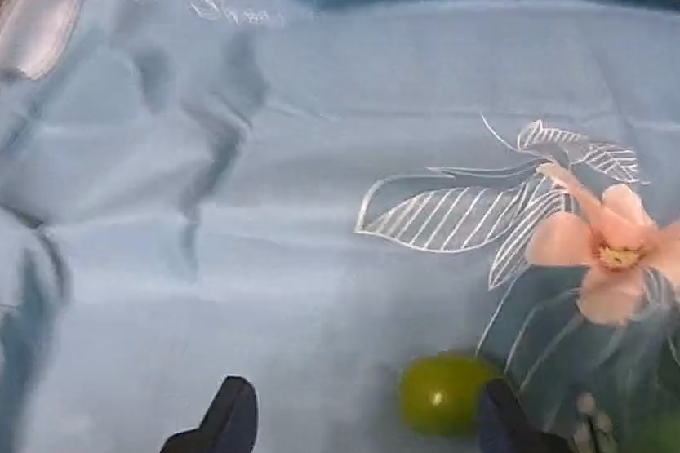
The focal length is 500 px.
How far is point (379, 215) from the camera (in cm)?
23.1
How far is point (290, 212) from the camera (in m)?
0.24
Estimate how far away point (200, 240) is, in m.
0.24
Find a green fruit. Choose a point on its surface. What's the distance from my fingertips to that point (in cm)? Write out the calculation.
Where the fingertips would meet: at (378, 402), depth ≈ 12.9 cm
Green fruit: at (437, 386), depth ≈ 17.9 cm
Ahead = object depth − fingertip depth = 17.9 − 12.9 = 5.0 cm
Right of the fingertips ≈ 2.2 cm
Down from the fingertips ≈ 0.8 cm
Total distance = √(ahead² + right² + down²) = √(5.0² + 2.2² + 0.8²) = 5.5 cm
